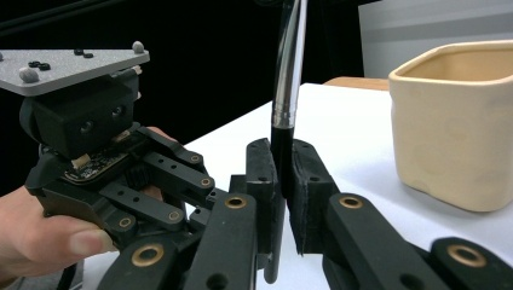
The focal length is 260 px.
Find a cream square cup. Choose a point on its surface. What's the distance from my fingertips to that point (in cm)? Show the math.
Where the fingertips would meet: pixel (276, 160), depth ≈ 11.2 cm
Cream square cup: pixel (451, 86), depth ≈ 16.5 cm
Ahead = object depth - fingertip depth = 16.5 - 11.2 = 5.3 cm
Right of the fingertips ≈ 11.5 cm
Down from the fingertips ≈ -4.3 cm
Total distance = √(ahead² + right² + down²) = √(5.3² + 11.5² + (-4.3)²) = 13.4 cm
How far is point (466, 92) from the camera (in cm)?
15.9
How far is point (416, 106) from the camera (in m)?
0.192
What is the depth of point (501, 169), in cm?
17.4
